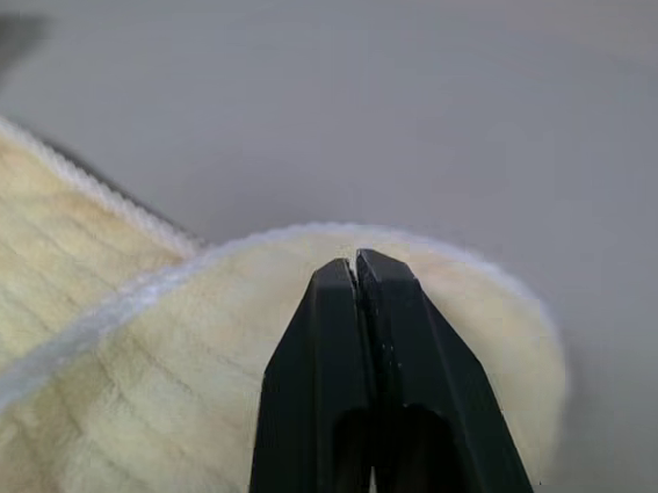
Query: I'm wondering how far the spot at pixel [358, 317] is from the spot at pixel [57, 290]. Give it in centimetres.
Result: 13.4
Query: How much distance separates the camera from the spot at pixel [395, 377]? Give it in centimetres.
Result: 6.2
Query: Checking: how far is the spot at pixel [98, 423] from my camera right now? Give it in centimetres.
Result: 12.0
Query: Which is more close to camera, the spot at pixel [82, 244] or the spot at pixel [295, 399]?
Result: spot at pixel [295, 399]
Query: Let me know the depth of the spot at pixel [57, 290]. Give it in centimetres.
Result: 16.0
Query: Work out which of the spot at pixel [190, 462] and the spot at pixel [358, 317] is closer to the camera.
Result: spot at pixel [358, 317]
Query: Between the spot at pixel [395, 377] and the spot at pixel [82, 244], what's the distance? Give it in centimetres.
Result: 15.9
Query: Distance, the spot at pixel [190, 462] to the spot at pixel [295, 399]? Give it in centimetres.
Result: 7.0
